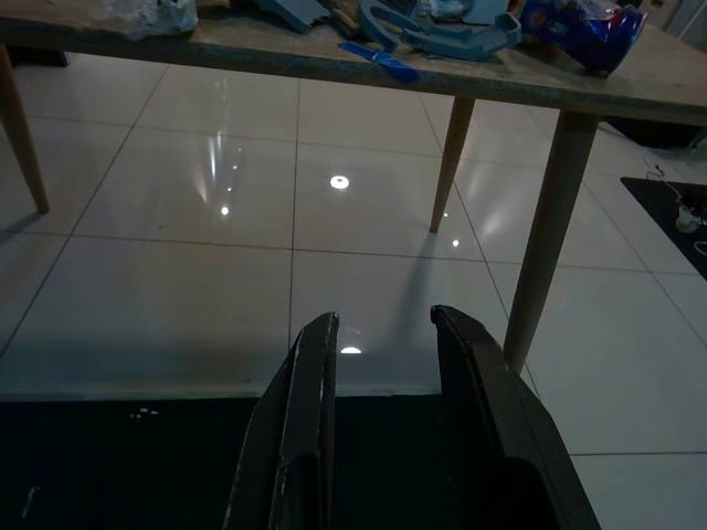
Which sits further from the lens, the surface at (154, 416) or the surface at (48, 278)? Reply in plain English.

The surface at (48, 278), by depth.

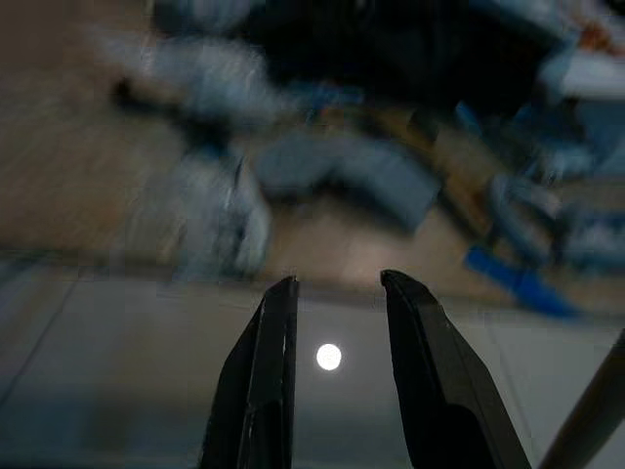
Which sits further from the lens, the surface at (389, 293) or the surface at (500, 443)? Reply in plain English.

The surface at (389, 293), by depth.

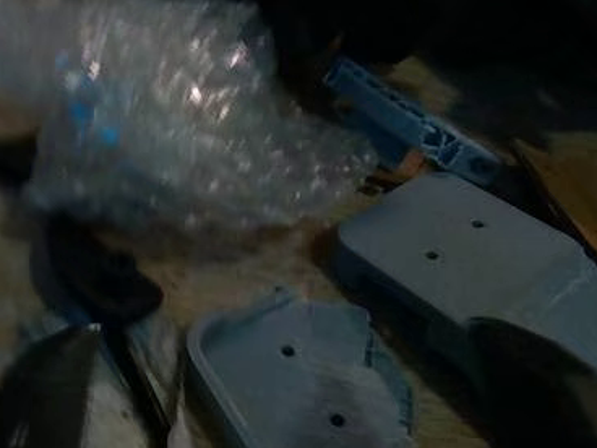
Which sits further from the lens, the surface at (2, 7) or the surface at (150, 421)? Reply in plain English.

The surface at (2, 7), by depth.

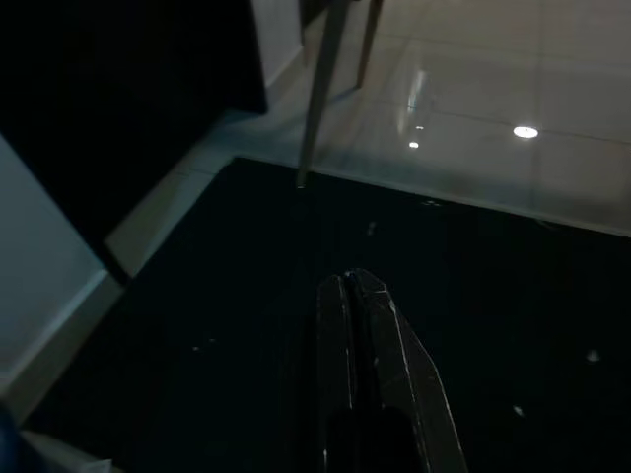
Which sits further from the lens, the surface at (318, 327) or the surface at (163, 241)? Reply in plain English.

The surface at (163, 241), by depth.

